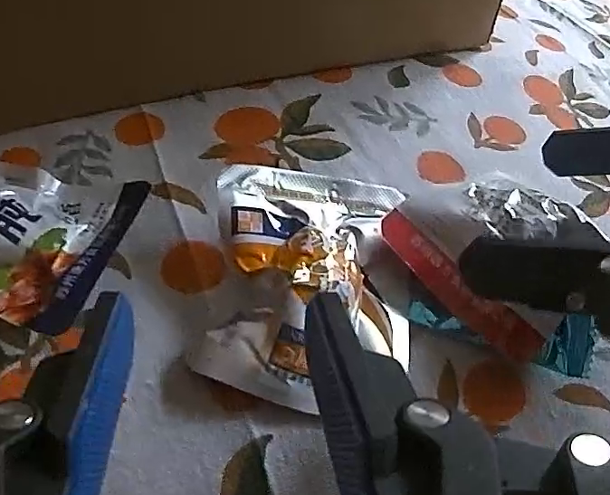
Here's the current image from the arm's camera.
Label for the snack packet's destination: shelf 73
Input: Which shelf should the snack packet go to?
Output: The snack packet should go to shelf 73.
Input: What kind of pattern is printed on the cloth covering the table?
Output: The cloth is printed with orange fruits and leaves on a pale background.
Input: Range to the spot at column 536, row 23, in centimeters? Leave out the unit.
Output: 32.7
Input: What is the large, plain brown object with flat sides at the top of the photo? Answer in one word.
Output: Box
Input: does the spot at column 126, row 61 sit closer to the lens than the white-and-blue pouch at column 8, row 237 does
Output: no
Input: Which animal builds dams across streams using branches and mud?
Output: The beaver
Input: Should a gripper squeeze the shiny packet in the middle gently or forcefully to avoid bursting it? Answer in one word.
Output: Gently
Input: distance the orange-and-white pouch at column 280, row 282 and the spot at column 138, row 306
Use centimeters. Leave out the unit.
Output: 4.4
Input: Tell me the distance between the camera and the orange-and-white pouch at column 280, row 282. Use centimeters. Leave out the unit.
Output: 16.4
